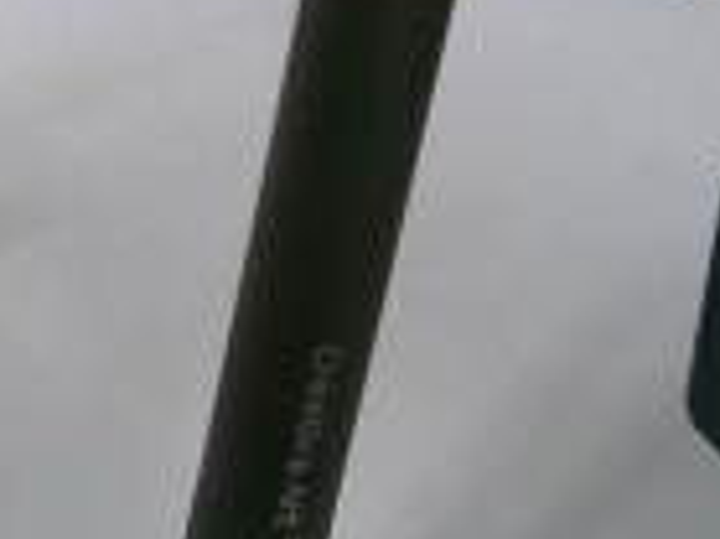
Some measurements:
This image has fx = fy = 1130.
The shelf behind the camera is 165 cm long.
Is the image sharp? No, the image is soft and a bit blurry.
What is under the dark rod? A plain, pale grey-white surface is under the dark rod.
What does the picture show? A dark, rod-like object printed with "Creative Art" lies on a pale grey-white surface, with part of another dark object at the right edge.
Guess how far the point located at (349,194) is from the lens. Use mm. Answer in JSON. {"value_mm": 138}
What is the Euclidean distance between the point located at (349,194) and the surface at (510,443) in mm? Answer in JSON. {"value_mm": 119}
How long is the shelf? The shelf is 165 cm long.
